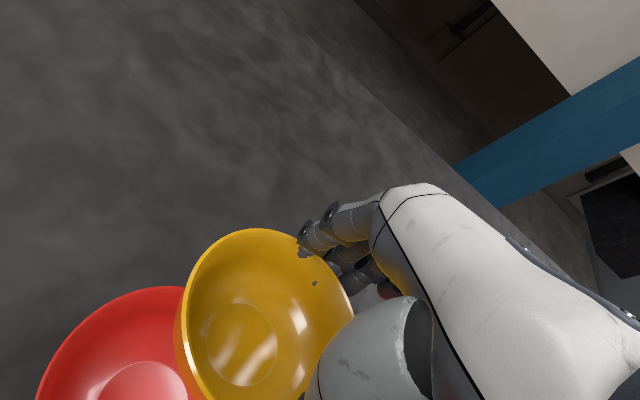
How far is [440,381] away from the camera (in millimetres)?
81

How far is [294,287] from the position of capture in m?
0.219

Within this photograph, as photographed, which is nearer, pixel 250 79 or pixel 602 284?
pixel 250 79

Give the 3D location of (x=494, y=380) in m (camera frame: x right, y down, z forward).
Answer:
(0.030, 0.031, 0.072)

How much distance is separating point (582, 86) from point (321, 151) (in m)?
1.583

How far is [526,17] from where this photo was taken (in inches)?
60.88

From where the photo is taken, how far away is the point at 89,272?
32.0cm

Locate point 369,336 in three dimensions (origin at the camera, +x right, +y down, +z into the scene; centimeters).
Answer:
(1.2, 3.2, 9.8)

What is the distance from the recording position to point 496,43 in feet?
9.715

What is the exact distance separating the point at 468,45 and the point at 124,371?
10.610 ft

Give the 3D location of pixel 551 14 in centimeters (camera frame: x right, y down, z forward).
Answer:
(85.2, -68.3, 152.0)

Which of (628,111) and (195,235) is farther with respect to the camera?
(628,111)

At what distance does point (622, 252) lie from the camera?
6.845ft

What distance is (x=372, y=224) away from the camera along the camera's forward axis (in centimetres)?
13.5

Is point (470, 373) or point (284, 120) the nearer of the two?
point (470, 373)

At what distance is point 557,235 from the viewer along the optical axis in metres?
3.525

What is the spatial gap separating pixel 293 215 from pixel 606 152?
5.210 feet

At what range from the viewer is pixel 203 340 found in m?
0.186

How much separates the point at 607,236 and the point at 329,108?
214.4 centimetres

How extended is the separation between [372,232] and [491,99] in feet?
11.490

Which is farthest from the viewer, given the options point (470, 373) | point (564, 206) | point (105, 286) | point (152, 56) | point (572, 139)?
point (564, 206)

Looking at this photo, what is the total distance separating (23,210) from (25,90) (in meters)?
0.112

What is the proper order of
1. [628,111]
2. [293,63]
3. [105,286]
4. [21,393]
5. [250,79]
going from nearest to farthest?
[21,393], [105,286], [250,79], [293,63], [628,111]
